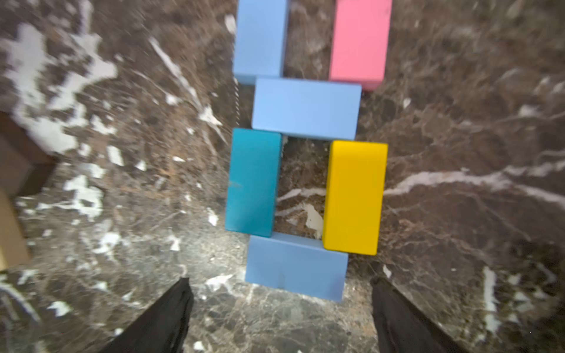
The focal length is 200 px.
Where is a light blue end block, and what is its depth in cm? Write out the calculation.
Location: (295, 269)
Endpoints: (247, 253), (345, 275)
Apparent size = √((345 - 247)² + (275 - 253)²) = 100 px
True size ≈ 6.1 cm
Distance from the camera = focal length × true size / apparent size = 200 × 6.1 / 100 = 12.2 cm
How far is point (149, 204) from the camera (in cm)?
14.6
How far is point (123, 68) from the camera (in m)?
0.142
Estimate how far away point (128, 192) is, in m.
0.147
